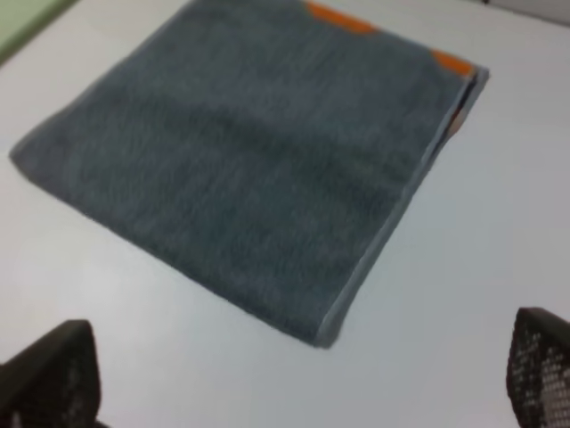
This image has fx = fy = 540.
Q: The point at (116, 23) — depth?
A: about 0.585 m
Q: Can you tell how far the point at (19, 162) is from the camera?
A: about 0.490 m
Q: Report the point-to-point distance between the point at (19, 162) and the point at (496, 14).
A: about 0.510 m
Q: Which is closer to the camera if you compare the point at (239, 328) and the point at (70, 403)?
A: the point at (70, 403)
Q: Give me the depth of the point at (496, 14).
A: about 0.598 m
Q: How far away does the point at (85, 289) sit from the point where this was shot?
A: about 0.431 m
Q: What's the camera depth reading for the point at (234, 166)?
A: about 0.485 m
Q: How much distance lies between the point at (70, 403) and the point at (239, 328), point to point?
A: about 0.322 m
